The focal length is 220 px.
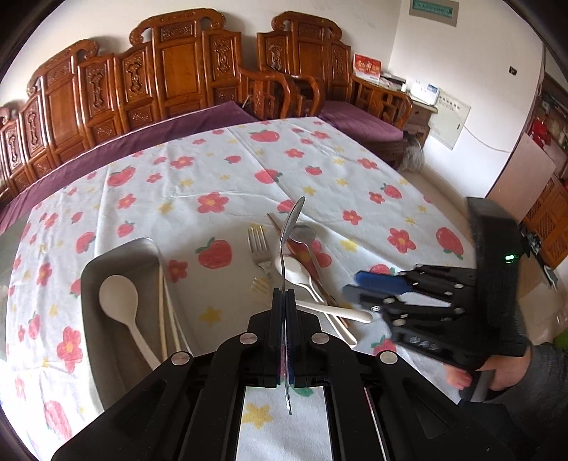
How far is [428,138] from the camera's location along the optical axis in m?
1.36

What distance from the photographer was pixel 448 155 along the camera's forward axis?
1.26 meters

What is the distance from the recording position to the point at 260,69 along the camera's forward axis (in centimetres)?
96.6

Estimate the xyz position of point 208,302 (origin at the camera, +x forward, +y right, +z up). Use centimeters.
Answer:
(24.7, -9.1, -7.4)

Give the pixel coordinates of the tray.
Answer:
(117, 255)

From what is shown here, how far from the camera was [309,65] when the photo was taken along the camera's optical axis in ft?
3.43

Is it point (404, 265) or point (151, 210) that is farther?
point (151, 210)

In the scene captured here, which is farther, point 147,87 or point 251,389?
point 147,87

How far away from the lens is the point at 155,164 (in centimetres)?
42.1

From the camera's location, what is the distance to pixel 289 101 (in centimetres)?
65.4

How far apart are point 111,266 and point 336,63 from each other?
1.64m

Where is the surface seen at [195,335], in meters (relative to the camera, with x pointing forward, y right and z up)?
(0.219, -0.100, -0.107)

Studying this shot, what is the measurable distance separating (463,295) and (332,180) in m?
0.34

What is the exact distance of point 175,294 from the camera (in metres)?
0.24

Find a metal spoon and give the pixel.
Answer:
(289, 230)

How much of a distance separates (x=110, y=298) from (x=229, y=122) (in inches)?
33.57

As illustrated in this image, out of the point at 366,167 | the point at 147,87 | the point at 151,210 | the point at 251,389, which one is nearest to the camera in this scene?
the point at 251,389

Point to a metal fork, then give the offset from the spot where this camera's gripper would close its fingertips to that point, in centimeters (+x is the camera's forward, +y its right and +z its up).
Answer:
(258, 244), offset (17.7, -3.5, 3.0)

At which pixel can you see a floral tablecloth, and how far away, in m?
[212, 177], 0.398 m

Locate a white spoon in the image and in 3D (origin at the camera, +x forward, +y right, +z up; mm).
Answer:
(119, 297), at (207, -203, -70)

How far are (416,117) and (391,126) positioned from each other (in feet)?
1.49

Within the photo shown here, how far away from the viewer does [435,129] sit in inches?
49.66
